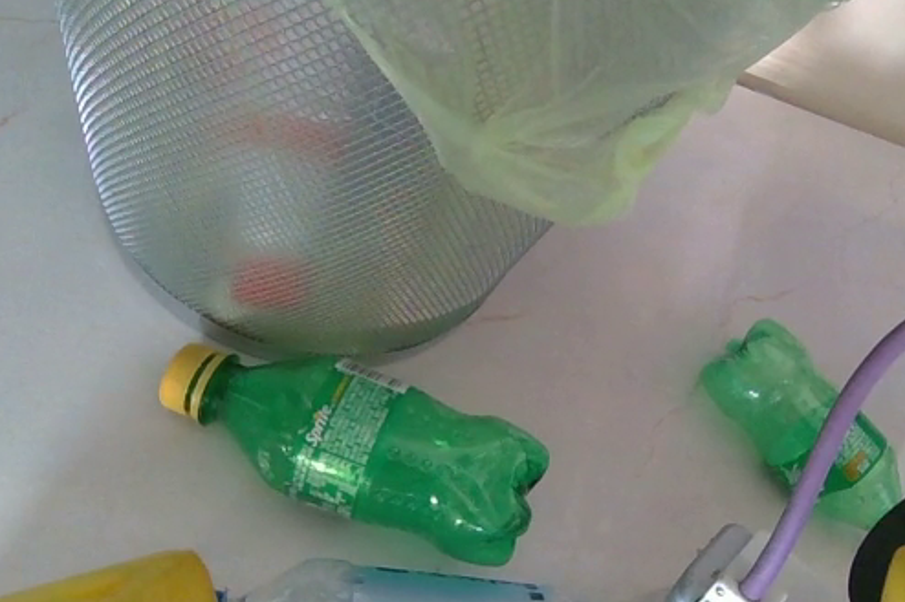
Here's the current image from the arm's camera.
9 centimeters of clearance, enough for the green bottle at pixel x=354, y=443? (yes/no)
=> yes
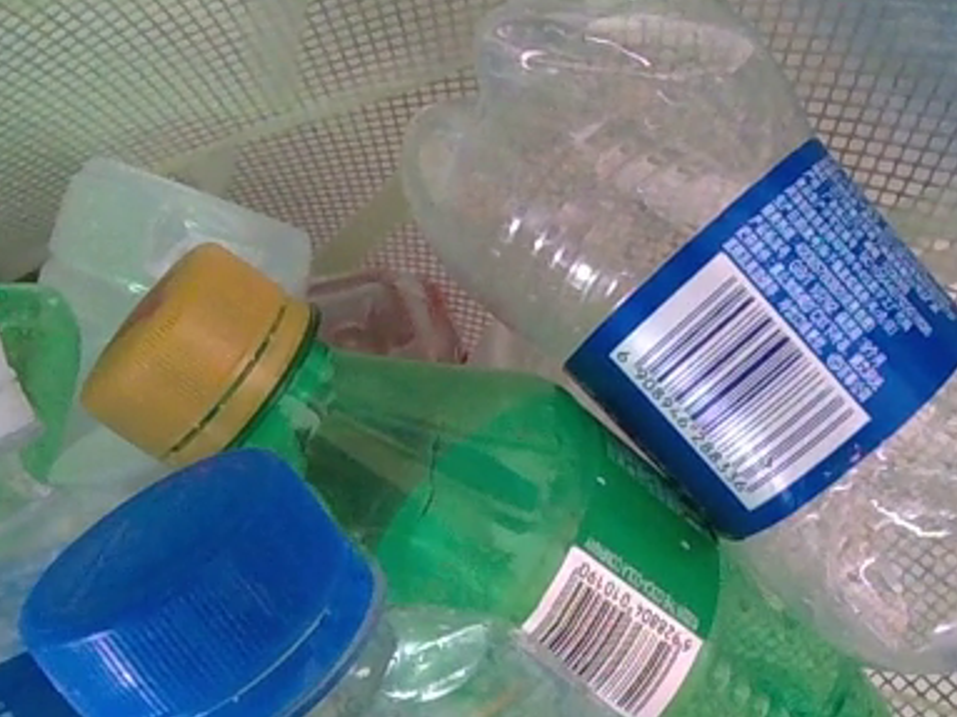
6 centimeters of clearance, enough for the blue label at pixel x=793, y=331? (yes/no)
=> yes
